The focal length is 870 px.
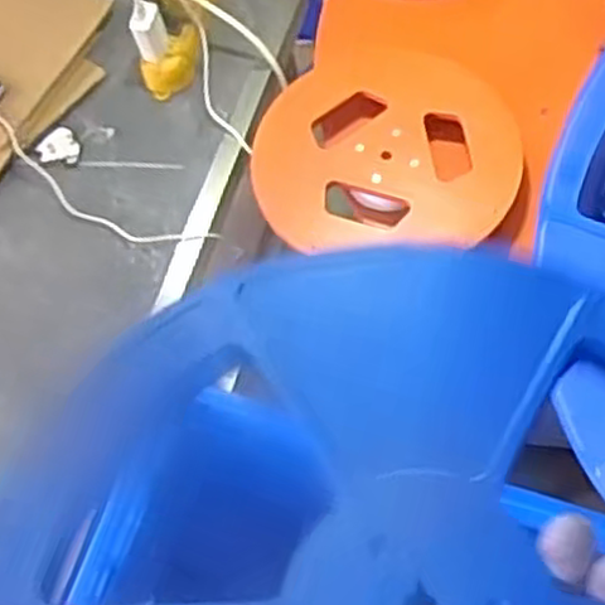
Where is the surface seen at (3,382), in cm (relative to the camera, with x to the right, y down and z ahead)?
(-30.4, 8.5, 94.4)

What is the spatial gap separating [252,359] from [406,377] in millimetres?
63

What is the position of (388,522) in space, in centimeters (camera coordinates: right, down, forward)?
(3.2, 8.2, 31.8)

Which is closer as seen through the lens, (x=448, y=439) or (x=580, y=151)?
(x=448, y=439)

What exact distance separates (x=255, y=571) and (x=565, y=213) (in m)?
0.304

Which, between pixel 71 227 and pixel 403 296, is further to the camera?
pixel 71 227

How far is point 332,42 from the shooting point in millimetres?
978

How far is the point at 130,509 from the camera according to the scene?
333 mm

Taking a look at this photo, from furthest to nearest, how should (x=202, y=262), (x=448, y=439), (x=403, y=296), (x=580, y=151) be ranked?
(x=202, y=262) → (x=580, y=151) → (x=403, y=296) → (x=448, y=439)

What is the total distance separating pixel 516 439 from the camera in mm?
332

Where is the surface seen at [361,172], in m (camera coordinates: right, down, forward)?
(0.061, -0.131, 0.899)

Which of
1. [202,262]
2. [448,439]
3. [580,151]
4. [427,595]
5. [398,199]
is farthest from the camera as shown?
[202,262]

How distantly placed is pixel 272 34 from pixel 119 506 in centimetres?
91.5

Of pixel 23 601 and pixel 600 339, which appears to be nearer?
pixel 23 601

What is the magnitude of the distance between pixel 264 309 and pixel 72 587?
0.132 meters

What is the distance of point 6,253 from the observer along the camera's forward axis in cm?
101.6

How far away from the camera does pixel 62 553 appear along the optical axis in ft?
1.064

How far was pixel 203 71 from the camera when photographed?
3.652 feet

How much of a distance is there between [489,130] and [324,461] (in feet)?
2.159

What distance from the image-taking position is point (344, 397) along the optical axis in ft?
1.137

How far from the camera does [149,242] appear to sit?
995mm

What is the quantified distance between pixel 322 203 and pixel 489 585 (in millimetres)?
621

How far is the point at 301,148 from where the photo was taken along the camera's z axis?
0.929 meters
